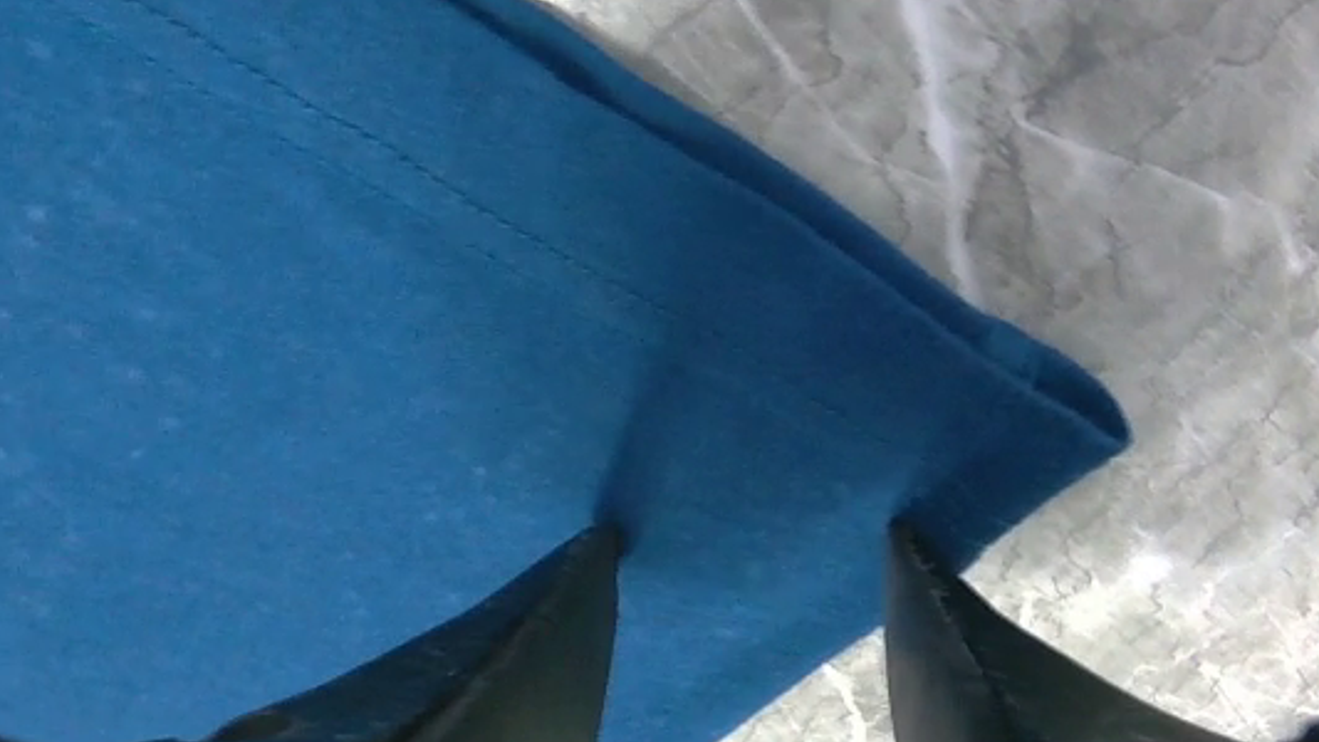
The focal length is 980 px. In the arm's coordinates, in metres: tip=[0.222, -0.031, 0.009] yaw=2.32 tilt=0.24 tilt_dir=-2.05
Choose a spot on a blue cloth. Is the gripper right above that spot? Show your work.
Blue cloth: pixel (369, 290)
Where the gripper would land: (748, 547)
Gap right in the image ≈ -0.050 m
Gap up in the image ≈ 0.043 m
Image right, in the arm's axes = (cos(yaw), sin(yaw)) = (cos(2.32), sin(2.32)) = (-0.681, 0.732)
Image up, in the arm's axes = (-sin(yaw), cos(yaw)) = (-0.732, -0.681)
Move = gap right × image right + gap up × image up = -0.050 × (-0.681, 0.732) + 0.043 × (-0.732, -0.681) = (0.003, -0.066) m
Target = tip + move = (0.222, -0.031) + (0.003, -0.066) = (0.225, -0.097) m
Length of the move = √(0.003² + (-0.066)²) = 0.066 m
Lined up (within 0.02 m)? 0.066 ≥ 0.02, so no
